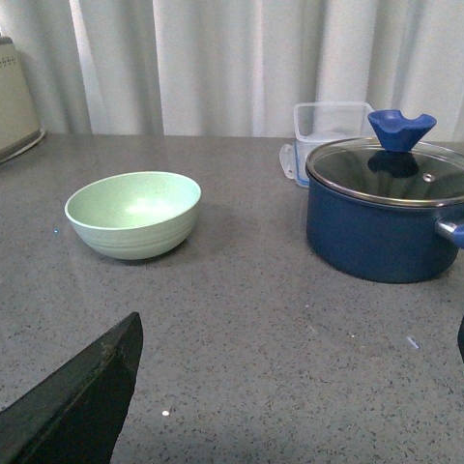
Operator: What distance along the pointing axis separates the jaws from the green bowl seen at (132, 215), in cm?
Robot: 32.5
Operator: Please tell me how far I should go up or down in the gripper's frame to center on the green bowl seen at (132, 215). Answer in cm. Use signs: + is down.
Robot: 13.3
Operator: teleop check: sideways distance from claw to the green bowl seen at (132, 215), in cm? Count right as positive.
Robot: -15.9
